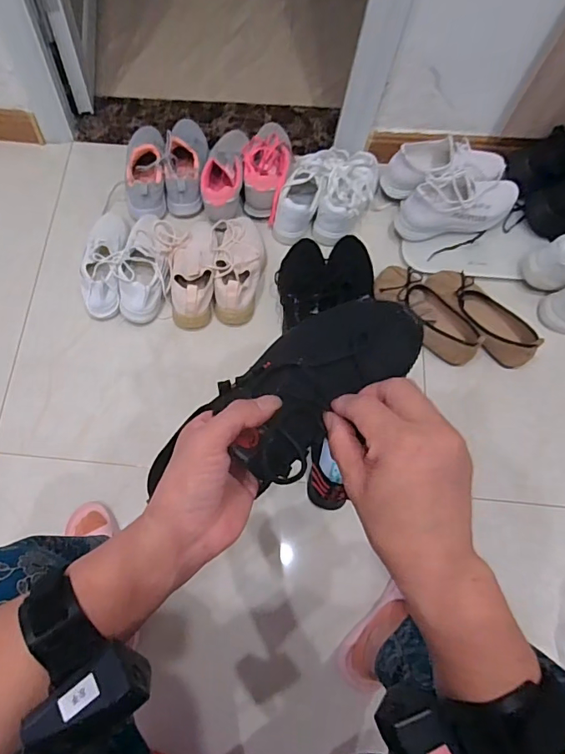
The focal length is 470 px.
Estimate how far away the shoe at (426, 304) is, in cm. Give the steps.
Edges: (383, 270), (472, 359)
Real size parallel to the image plane ≈ 24.6 cm
Size in the image = √((472 - 383)² + (359 - 270)²) = 126 px
Depth = focal length × real size / size in the image = 470 × 24.6 / 126 = 91.8 cm
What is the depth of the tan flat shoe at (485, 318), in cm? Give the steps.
Edges: (439, 272), (529, 361)
Real size parallel to the image plane ≈ 24.2 cm
Size in the image = √((529 - 439)² + (361 - 272)²) = 127 px
Depth = focal length × real size / size in the image = 470 × 24.2 / 127 = 89.6 cm
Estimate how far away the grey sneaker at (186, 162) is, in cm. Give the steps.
Edges: (191, 119), (179, 218)
Real size parallel to the image plane ≈ 22.0 cm
Size in the image = √((191 - 179)² + (218 - 119)²) = 100 px
Depth = focal length × real size / size in the image = 470 × 22.0 / 100 = 103.4 cm
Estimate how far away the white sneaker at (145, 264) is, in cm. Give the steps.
Edges: (142, 217), (142, 325)
Real size parallel to the image plane ≈ 21.6 cm
Size in the image = 325 - 217 = 108 px
Depth = focal length × real size / size in the image = 470 × 21.6 / 108 = 94.0 cm
